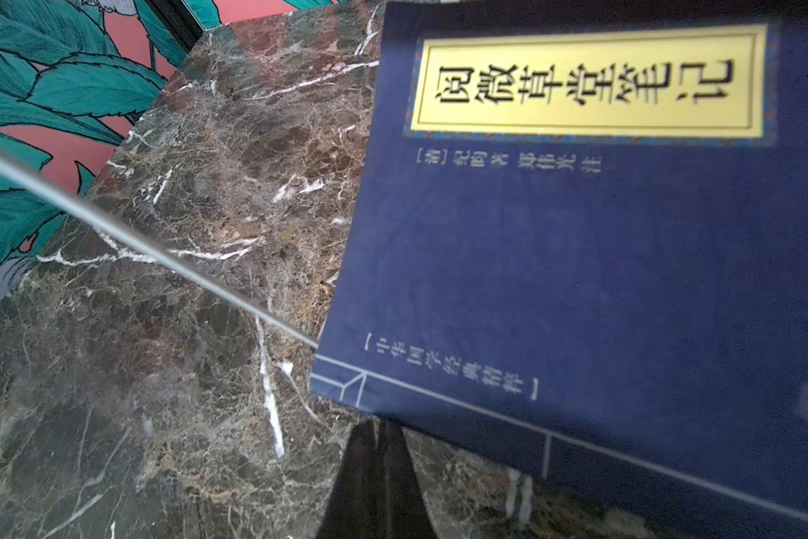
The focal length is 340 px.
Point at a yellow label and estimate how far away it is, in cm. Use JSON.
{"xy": [589, 84], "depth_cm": 10.1}
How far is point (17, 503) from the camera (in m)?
0.220
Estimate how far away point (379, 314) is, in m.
0.108
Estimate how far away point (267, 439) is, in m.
0.181
